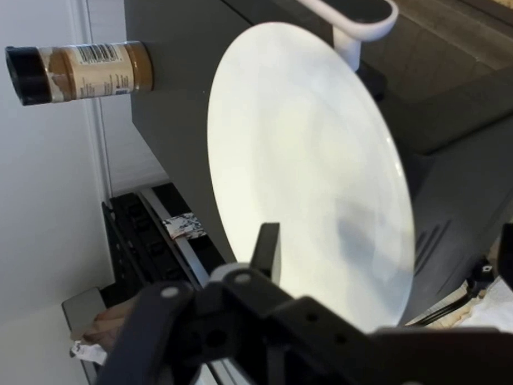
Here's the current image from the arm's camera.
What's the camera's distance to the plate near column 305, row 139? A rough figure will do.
186 millimeters
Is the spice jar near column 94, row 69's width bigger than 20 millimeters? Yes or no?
yes
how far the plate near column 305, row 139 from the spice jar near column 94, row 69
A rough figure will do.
236 millimeters
